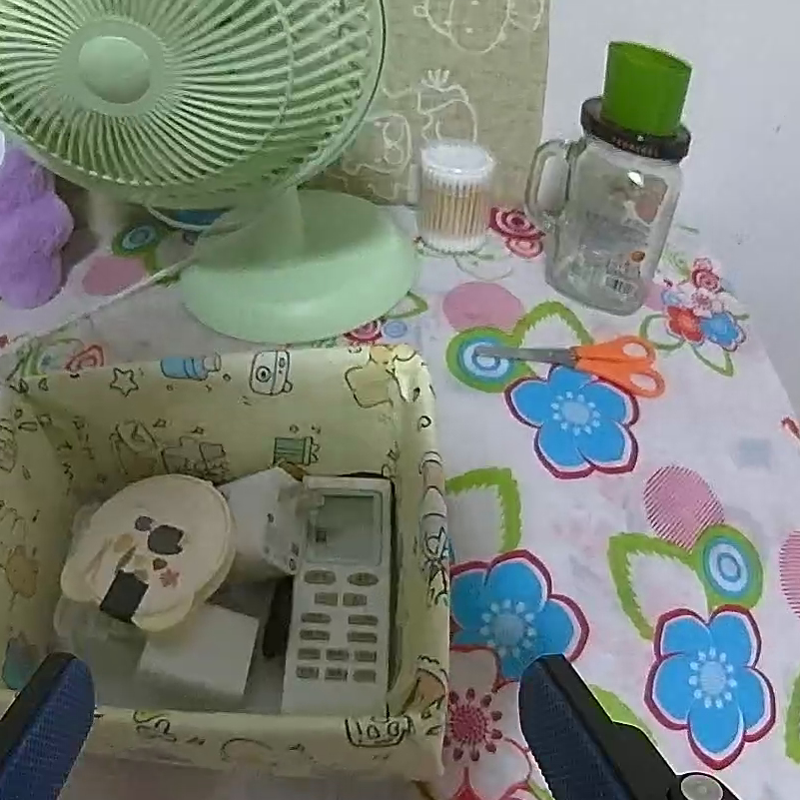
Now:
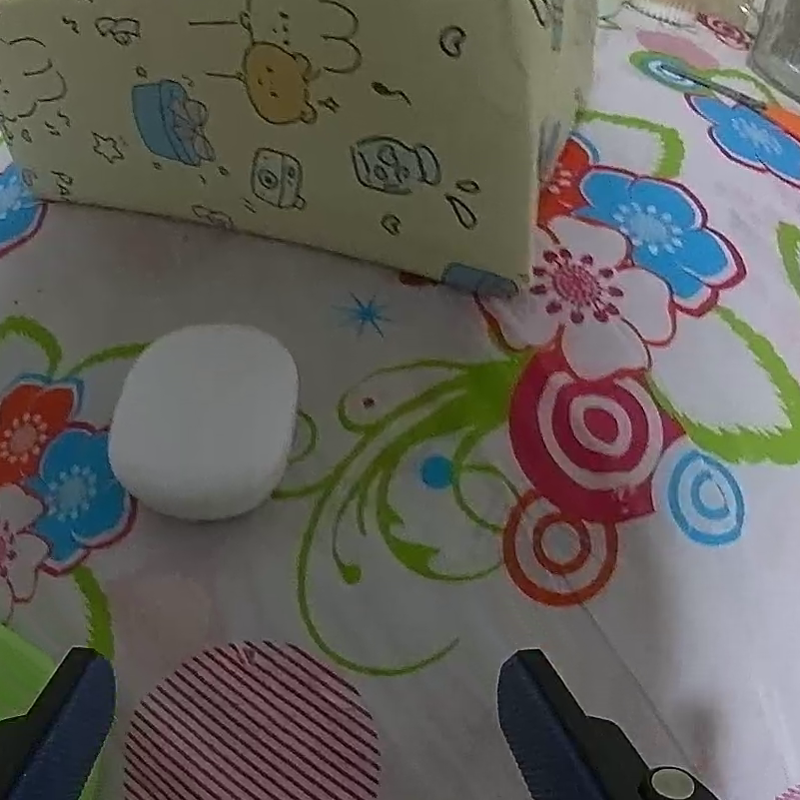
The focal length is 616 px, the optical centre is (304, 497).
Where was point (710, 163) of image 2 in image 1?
[544, 497]
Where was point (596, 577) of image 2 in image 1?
out of view
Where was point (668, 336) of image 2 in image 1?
hidden
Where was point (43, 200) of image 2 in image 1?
hidden
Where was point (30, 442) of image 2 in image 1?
out of view
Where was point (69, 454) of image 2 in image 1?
out of view
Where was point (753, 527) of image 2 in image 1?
out of view
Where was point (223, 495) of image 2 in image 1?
out of view
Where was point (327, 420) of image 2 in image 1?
out of view
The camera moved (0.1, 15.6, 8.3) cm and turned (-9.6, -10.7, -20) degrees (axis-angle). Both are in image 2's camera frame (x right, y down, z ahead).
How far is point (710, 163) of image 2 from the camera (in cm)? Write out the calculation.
Match in image 1: (544, 497)
Lens distortion: too large to triangulate
Depth by eye ≈ 20.2 cm
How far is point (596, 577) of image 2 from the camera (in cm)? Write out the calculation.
Match in image 1: out of view, so can't triangulate
Depth by eye ≈ 13.6 cm
